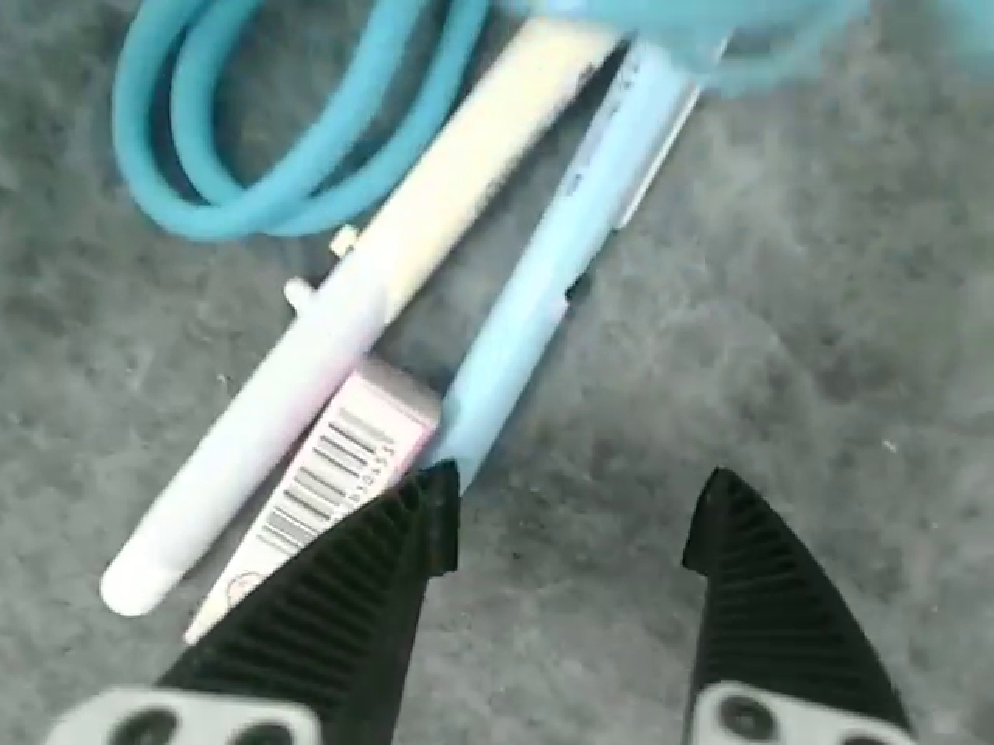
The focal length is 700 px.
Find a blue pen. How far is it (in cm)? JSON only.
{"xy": [544, 264], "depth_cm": 11.0}
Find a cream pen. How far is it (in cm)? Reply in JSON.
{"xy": [365, 280], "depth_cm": 10.8}
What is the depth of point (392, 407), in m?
0.109
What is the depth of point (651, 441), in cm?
12.7
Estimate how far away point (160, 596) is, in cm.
12.7
